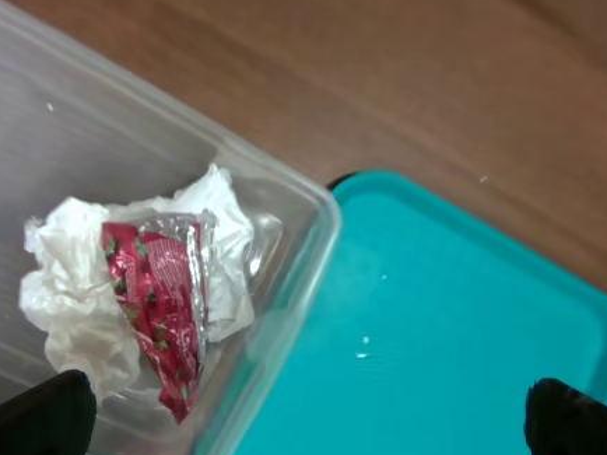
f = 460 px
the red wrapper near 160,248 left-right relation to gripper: left
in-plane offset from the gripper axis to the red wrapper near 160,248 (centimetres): 9.0 to the left, then 5.4 down
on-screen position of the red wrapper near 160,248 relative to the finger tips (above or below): above
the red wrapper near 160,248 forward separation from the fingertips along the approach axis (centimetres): 16.8
